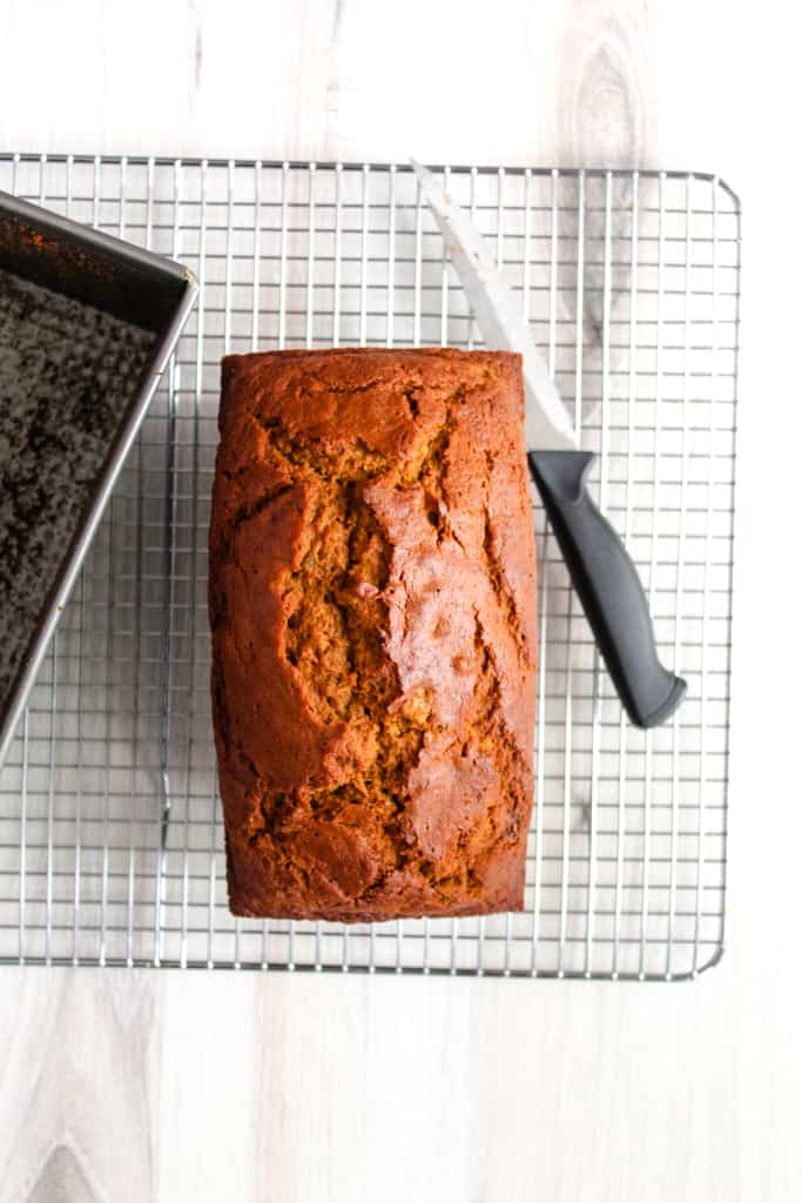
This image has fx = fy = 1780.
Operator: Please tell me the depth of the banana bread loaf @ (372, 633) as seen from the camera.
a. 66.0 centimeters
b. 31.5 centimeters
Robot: a. 66.0 centimeters
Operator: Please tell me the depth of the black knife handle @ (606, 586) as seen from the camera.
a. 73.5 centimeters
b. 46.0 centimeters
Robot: a. 73.5 centimeters
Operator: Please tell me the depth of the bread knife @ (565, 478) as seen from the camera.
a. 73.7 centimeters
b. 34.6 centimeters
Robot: a. 73.7 centimeters
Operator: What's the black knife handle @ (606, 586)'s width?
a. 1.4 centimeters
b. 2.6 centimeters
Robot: b. 2.6 centimeters
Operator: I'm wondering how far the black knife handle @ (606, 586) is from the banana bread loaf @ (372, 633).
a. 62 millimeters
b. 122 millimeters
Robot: b. 122 millimeters
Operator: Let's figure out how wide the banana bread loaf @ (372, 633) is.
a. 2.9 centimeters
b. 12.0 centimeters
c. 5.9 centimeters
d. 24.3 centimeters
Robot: b. 12.0 centimeters
